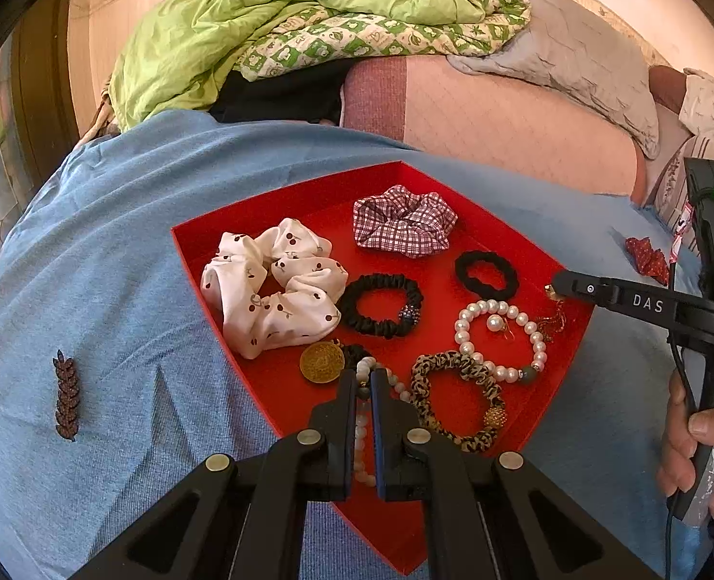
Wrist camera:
distance from the plaid scrunchie at pixel column 402, row 219 to the gold coin pendant at pixel column 321, row 362 is roughly 13 cm
The scene depth at the point at column 354, row 154 is 38 cm.
The camera sees the pink cushion at pixel column 501, row 119 at a depth of 43 cm.
Between the red tray at pixel column 289, row 205 and the gold coin pendant at pixel column 321, row 362, the one closer to the camera is the gold coin pendant.
Seen from the camera, the plaid scrunchie at pixel column 402, row 219 lies at a depth of 23 cm.
From the lens, the point at column 237, row 157 is about 32 cm away.
The distance from the camera to the point at column 152, row 299 is 18 cm.
